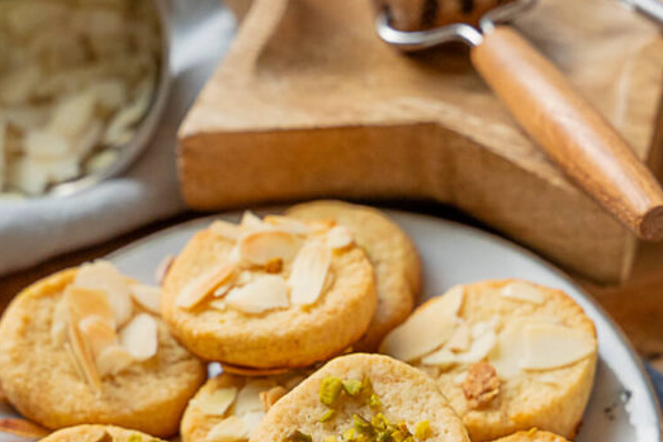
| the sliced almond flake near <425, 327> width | 1 cm |
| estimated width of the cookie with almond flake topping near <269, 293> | 6 cm |
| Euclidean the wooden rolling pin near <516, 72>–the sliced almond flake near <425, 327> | 9 cm |
